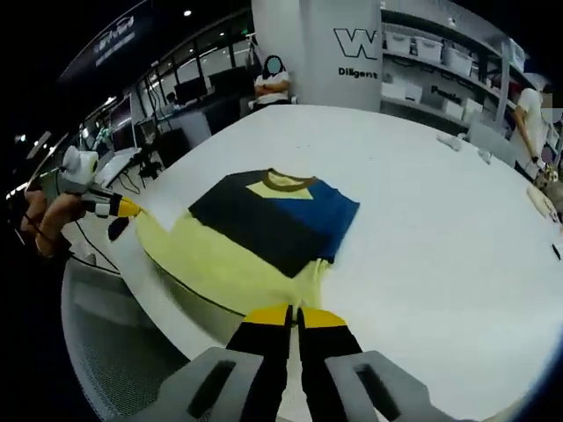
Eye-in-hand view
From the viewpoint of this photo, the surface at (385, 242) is 29.2 cm away.
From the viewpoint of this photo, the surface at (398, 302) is 21.8 cm away.
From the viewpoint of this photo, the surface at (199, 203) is 39.6 cm away.
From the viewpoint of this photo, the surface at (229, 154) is 58.8 cm away.
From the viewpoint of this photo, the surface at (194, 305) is 24.6 cm away.
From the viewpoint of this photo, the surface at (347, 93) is 206.1 cm away.
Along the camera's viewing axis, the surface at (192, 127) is 191.5 cm out.
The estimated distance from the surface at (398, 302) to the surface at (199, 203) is 44.2 cm.
